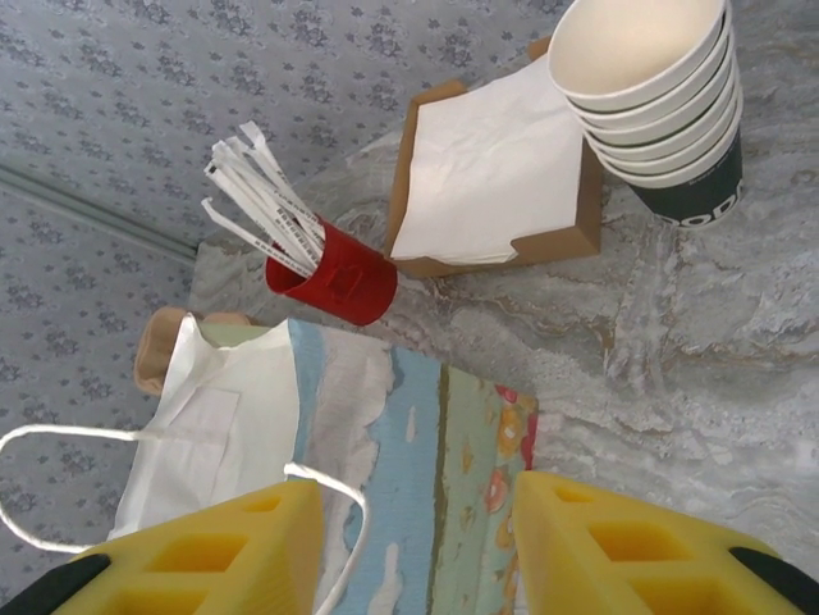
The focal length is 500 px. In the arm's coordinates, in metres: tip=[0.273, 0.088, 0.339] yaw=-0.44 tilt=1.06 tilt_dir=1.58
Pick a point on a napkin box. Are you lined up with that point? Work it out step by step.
Napkin box: at (572, 242)
Spot straight below the gripper: (726, 534)
Offset right in the image ~ -0.050 m
Offset up in the image ~ 0.226 m
Image right, in the arm's axes = (cos(yaw), sin(yaw)) = (cos(-0.44), sin(-0.44)) = (0.905, -0.426)
Image up, in the arm's axes = (-sin(yaw), cos(yaw)) = (0.426, 0.905)
Move = offset right * image right + offset up * image up = -0.050 * (0.905, -0.426) + 0.226 * (0.426, 0.905) = (0.051, 0.226) m
New position = tip + move = (0.273, 0.088) + (0.051, 0.226) = (0.324, 0.314) m
Length of the move = sqrt(0.051**2 + 0.226**2) = 0.232 m
Lined up (within 0.02 m)? 0.232 >= 0.02, so no
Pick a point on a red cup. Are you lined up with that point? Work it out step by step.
Red cup: at (353, 282)
Spot straight below the gripper: (726, 534)
Offset right in the image ~ -0.274 m
Offset up in the image ~ 0.255 m
Image right, in the arm's axes = (cos(yaw), sin(yaw)) = (cos(-0.44), sin(-0.44)) = (0.905, -0.426)
Image up, in the arm's axes = (-sin(yaw), cos(yaw)) = (0.426, 0.905)
Move = offset right * image right + offset up * image up = -0.274 * (0.905, -0.426) + 0.255 * (0.426, 0.905) = (-0.139, 0.347) m
New position = tip + move = (0.273, 0.088) + (-0.139, 0.347) = (0.134, 0.435) m
Length of the move = sqrt((-0.139)**2 + 0.347**2) = 0.374 m
Lined up (within 0.02 m)? 0.374 >= 0.02, so no
